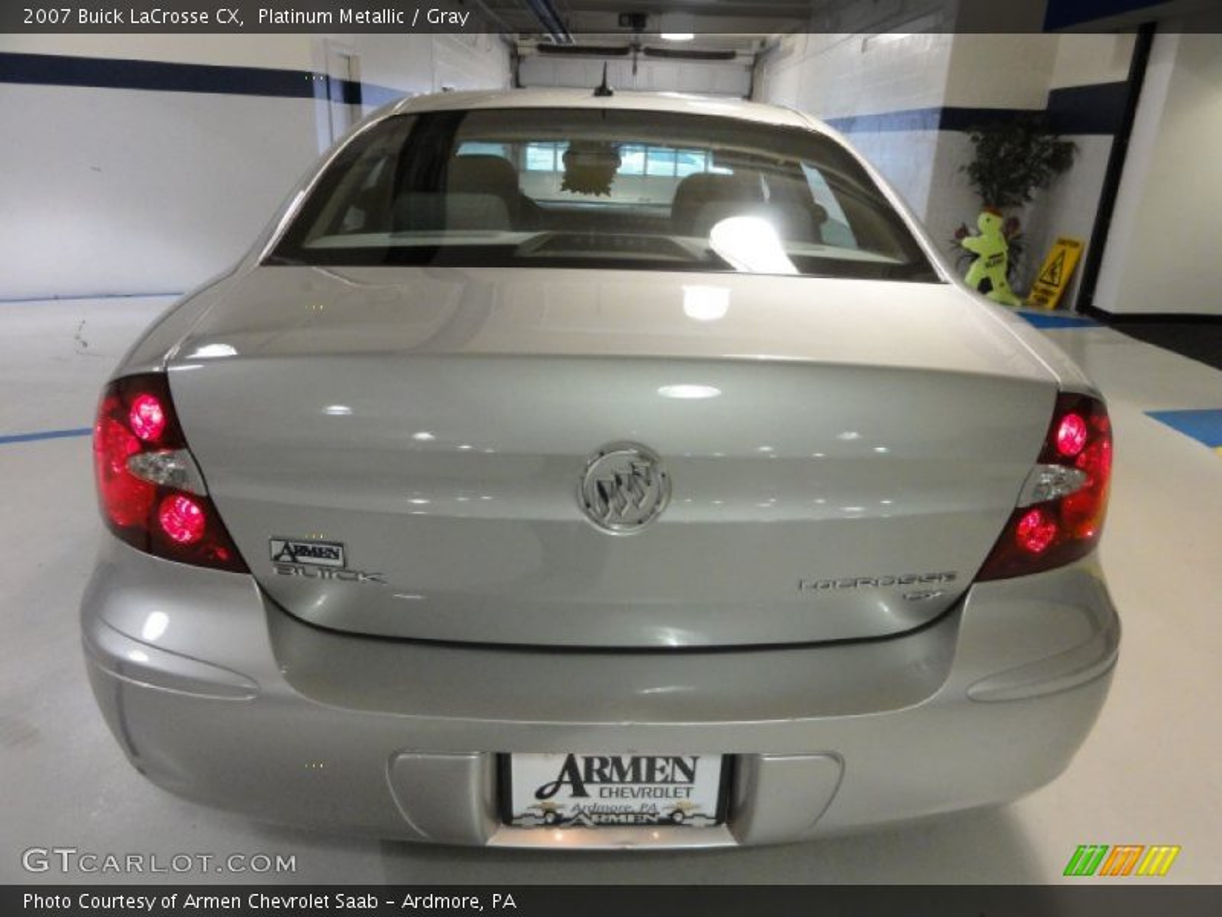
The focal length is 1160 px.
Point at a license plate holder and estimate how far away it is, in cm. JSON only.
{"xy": [614, 789], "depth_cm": 176.1}
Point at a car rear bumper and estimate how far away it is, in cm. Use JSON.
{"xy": [486, 700], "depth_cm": 166.3}
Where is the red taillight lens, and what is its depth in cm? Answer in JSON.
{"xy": [145, 495], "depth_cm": 171.3}
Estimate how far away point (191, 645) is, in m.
1.684
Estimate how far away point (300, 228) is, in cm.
233.4
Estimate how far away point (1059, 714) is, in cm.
177.0
